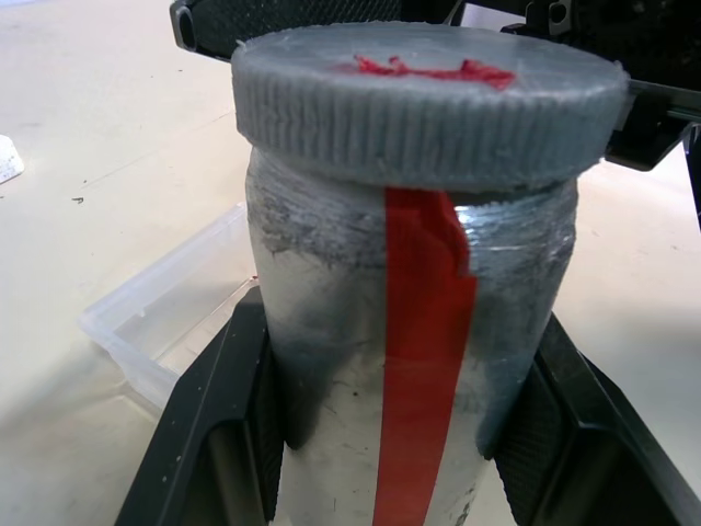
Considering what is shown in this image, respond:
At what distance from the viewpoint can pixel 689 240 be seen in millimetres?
293

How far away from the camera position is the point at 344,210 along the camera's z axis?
53 mm

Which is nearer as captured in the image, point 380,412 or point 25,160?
point 380,412

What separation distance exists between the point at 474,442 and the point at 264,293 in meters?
0.040

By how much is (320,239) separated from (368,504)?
0.048m

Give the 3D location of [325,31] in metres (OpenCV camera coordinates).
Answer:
(-0.004, -0.038, 0.070)

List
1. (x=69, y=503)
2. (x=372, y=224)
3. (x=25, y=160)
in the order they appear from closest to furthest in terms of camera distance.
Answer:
1. (x=372, y=224)
2. (x=69, y=503)
3. (x=25, y=160)

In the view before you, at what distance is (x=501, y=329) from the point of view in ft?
0.188

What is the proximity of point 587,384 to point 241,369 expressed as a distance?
0.051 m

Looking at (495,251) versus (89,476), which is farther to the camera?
(89,476)

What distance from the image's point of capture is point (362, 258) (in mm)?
54

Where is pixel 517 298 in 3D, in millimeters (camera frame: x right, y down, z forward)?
(22, 4, 57)

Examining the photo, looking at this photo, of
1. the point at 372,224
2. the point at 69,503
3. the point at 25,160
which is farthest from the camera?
the point at 25,160

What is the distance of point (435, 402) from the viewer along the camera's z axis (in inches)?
2.38

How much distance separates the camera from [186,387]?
0.063 m

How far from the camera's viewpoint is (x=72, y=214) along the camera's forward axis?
25.7 centimetres

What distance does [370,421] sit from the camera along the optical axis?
63mm

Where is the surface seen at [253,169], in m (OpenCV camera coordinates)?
(-0.013, -0.013, 0.060)

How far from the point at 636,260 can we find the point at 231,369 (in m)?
0.288

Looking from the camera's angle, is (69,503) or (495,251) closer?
(495,251)

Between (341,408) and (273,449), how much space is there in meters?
0.016

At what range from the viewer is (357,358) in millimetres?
59

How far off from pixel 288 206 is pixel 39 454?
161 mm
